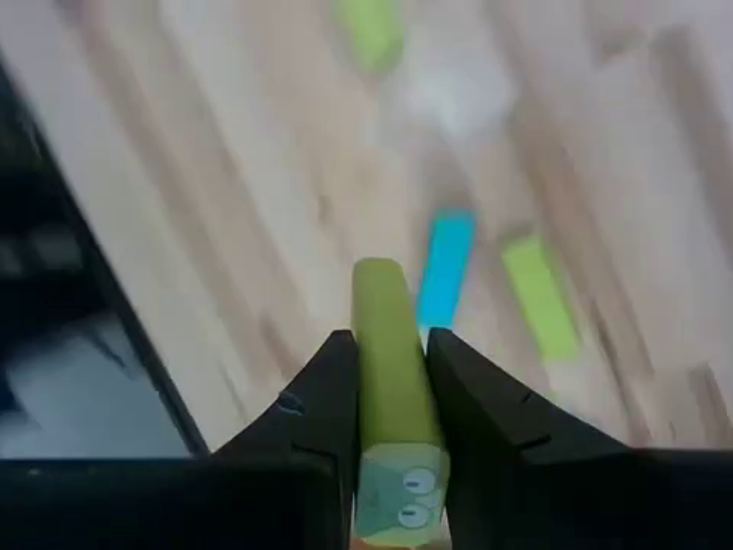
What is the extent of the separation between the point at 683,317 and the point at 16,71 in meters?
0.484

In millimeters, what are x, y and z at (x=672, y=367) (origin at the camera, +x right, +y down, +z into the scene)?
(182, 55, 300)

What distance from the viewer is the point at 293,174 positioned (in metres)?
0.327

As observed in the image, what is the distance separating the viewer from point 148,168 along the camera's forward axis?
1.159 ft

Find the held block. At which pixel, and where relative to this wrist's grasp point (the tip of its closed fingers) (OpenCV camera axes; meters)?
(393,329), offset (-0.001, -0.006, -0.003)

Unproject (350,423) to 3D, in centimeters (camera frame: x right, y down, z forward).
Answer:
(-0.2, 2.0, 6.8)

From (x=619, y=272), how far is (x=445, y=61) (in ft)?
0.520

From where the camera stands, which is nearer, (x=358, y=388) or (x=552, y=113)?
(x=358, y=388)

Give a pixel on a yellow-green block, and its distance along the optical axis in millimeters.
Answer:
(393, 382), 89 millimeters

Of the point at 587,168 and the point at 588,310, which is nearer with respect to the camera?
the point at 587,168

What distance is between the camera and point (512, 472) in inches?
2.47

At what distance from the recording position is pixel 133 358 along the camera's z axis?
1.338 ft

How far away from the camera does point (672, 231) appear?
0.280 m

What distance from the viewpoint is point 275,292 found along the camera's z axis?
355mm

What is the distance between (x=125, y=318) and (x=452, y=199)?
0.905 ft

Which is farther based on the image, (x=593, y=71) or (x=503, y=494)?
(x=593, y=71)

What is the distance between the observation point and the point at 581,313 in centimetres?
30.5

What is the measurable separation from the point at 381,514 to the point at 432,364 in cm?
2.8

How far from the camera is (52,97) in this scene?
35.7 centimetres
